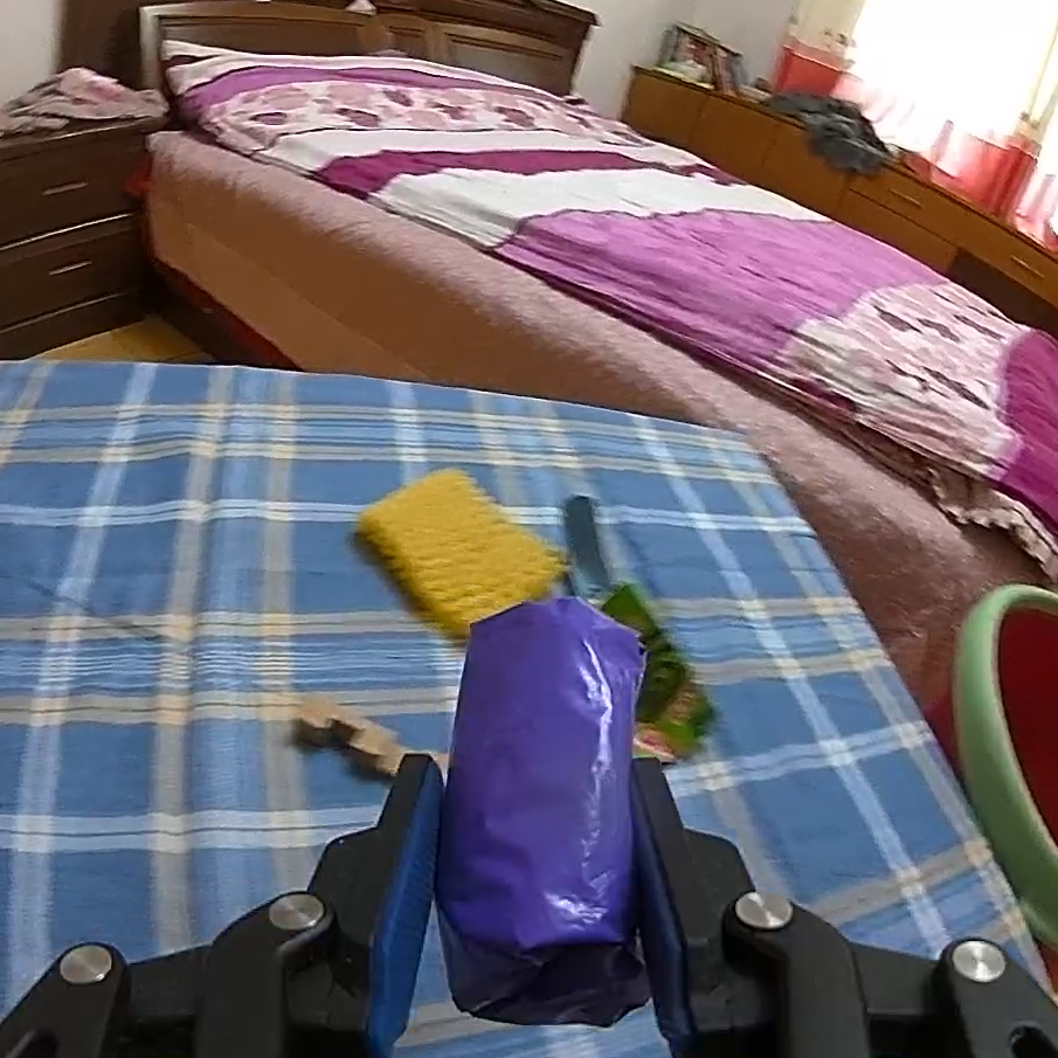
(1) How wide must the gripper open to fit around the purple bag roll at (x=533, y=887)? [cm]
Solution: Looks like 2.9 centimetres.
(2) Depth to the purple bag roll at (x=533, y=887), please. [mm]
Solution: Its depth is about 93 millimetres.
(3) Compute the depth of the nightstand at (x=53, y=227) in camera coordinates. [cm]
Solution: It's roughly 114.2 centimetres from the lens.
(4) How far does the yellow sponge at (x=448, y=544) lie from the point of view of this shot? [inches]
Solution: 11.7 inches or so.
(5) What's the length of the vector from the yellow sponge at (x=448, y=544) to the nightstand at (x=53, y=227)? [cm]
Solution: Roughly 153.1 centimetres.
